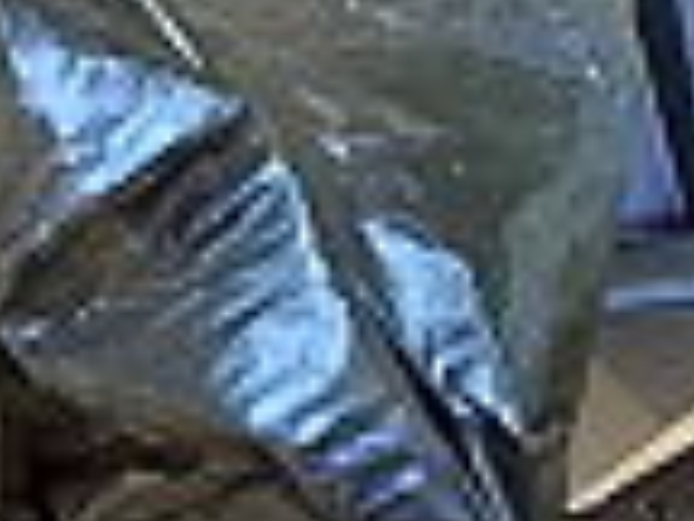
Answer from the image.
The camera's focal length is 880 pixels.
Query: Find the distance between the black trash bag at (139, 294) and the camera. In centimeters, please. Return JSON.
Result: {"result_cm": 14}
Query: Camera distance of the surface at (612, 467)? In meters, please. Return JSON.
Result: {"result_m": 0.33}
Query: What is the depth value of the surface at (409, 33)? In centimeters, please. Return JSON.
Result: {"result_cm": 18}
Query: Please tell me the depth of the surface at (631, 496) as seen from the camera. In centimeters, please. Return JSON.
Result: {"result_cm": 32}
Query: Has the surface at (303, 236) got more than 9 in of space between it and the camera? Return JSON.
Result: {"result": false}
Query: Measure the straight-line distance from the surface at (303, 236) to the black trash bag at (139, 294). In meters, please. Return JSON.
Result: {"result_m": 0.03}
